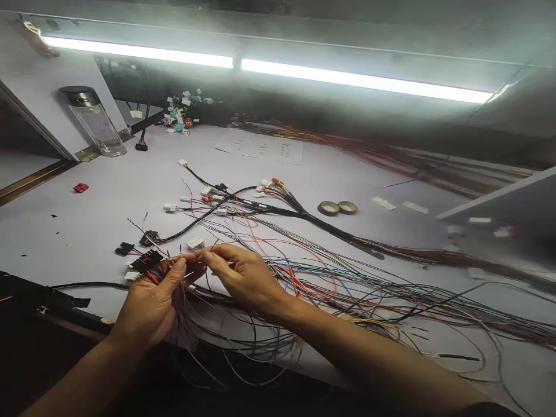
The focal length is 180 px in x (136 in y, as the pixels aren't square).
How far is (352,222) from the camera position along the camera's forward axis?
49.9 centimetres

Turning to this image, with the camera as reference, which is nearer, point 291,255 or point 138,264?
point 138,264

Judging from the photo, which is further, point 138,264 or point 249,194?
point 249,194

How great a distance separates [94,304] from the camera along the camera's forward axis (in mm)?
218

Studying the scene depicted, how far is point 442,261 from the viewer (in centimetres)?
47.6

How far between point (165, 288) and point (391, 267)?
41.9cm

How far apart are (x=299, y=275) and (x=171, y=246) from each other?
245mm

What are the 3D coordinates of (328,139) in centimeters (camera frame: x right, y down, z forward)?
(18.7, -36.2, 78.6)

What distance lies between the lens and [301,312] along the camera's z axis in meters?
0.20

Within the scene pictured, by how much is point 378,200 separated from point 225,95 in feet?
2.71

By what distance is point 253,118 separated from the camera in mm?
784

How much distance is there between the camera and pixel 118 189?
0.37 meters

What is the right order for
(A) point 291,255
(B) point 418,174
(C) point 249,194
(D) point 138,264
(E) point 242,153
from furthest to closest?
(B) point 418,174 > (E) point 242,153 > (C) point 249,194 > (A) point 291,255 > (D) point 138,264

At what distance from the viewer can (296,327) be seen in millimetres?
200

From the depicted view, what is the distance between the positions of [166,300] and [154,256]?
7.1 centimetres

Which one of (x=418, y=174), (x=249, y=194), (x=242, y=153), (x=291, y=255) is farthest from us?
(x=418, y=174)

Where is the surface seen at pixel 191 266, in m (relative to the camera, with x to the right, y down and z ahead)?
(-0.130, 0.118, 0.258)

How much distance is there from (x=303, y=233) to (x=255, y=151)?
0.41 meters

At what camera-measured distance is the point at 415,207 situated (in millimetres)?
585

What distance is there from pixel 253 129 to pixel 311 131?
9.35 inches

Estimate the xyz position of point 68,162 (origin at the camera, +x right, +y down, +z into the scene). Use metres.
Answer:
(-0.585, -0.177, 0.387)

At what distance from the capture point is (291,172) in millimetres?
563

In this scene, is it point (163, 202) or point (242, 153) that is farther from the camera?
point (242, 153)
